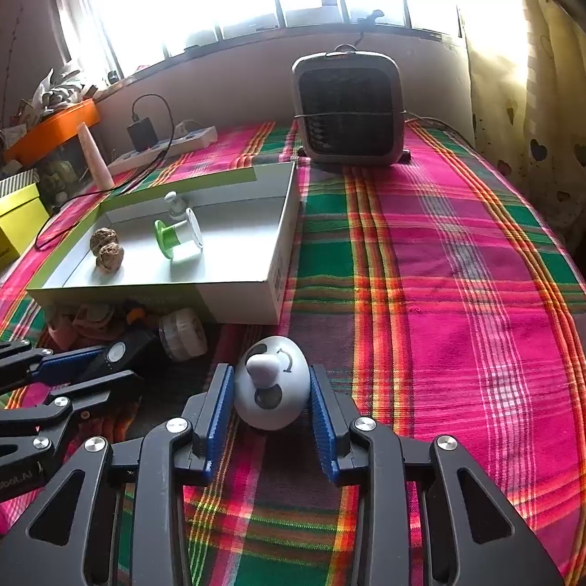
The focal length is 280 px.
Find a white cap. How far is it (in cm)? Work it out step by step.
Location: (182, 336)
Edges: (174, 311), (190, 358)
Size in the image = sqrt((190 - 174)**2 + (358 - 311)**2) = 50 px
Real size ~ 2.6 cm
Distance = focal length * real size / size in the image = 280 * 2.6 / 50 = 14.6 cm
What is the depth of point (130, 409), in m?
0.137
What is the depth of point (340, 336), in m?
0.143
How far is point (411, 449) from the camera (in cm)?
6.9
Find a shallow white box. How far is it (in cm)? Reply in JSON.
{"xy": [245, 210], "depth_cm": 24.1}
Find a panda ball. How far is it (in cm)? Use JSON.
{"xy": [272, 371], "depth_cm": 11.0}
